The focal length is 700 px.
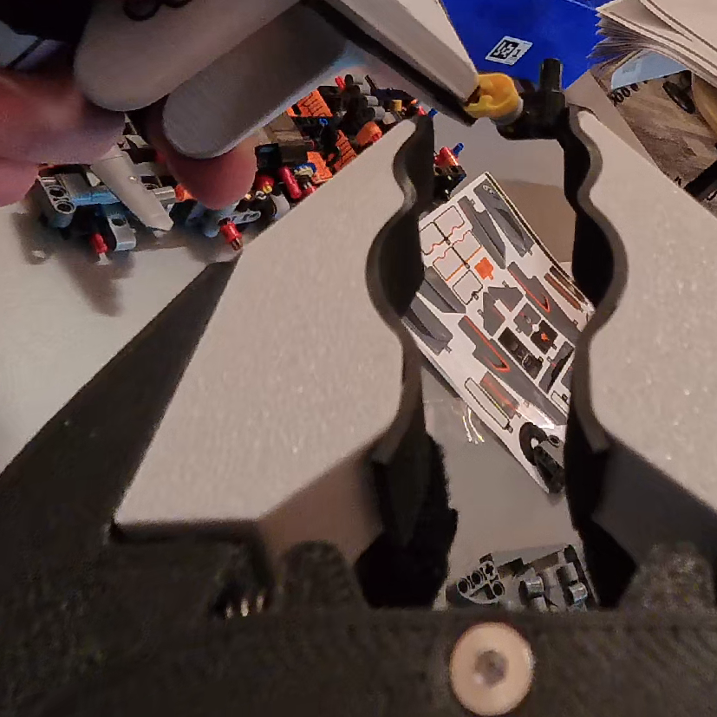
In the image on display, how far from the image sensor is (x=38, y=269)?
29.3cm

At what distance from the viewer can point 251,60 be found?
157mm

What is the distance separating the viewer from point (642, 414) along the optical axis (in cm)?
7.2

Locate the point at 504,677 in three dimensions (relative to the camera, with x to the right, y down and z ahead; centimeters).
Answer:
(1.2, 2.2, 5.9)

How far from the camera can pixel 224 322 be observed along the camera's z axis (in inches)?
3.51

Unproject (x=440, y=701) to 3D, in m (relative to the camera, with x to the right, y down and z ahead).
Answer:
(0.007, 0.022, 0.055)

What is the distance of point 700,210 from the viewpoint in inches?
3.65

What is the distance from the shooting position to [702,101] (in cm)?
37.3

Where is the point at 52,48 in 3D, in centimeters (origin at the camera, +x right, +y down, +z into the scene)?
(-7.2, -7.6, 17.1)

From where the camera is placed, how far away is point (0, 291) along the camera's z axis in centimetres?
28.3

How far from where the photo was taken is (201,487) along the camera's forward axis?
74 mm

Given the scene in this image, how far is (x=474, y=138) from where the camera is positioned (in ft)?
1.69
